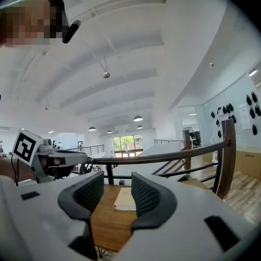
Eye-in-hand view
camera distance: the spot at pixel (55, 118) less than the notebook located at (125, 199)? No.
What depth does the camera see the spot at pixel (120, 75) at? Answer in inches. 102.8 inches.
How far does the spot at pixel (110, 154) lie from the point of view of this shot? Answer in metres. 5.571 metres.
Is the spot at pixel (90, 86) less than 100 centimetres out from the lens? No.
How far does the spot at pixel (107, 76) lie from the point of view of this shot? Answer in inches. 64.2 inches.
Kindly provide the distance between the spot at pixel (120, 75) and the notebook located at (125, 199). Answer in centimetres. 343.9 centimetres.
